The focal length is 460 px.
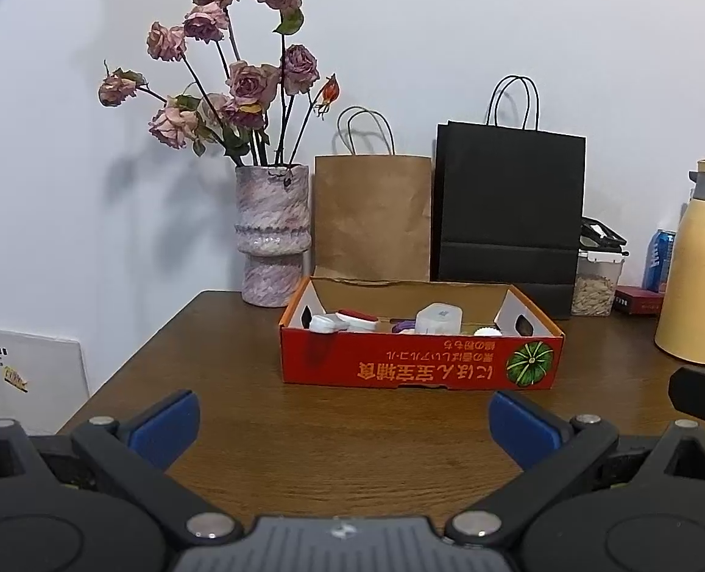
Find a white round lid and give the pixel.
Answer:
(487, 333)

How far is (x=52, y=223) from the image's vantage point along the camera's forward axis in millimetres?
856

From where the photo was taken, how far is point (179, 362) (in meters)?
0.55

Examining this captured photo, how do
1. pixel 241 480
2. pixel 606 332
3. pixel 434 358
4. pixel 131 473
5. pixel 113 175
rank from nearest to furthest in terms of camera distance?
pixel 131 473
pixel 241 480
pixel 434 358
pixel 606 332
pixel 113 175

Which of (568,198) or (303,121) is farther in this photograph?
(303,121)

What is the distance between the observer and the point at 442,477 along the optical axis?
360mm

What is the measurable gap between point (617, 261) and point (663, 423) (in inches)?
15.78

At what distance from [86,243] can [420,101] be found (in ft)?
2.47

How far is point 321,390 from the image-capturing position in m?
0.51

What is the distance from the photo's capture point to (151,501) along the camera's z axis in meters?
0.06

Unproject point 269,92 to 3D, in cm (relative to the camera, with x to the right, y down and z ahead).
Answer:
(-11.8, -27.8, 60.4)

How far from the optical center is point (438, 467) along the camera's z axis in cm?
37.5

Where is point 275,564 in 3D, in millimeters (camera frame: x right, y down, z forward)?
(-10, 37, 51)

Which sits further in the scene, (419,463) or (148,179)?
(148,179)

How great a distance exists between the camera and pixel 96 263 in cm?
87.9

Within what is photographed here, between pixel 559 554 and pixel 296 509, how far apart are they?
1.010ft

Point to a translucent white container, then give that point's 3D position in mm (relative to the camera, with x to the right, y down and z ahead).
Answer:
(438,319), at (97, 38, 507)

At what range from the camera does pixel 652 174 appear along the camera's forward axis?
80.0cm

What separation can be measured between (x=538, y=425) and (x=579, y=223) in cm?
71.6
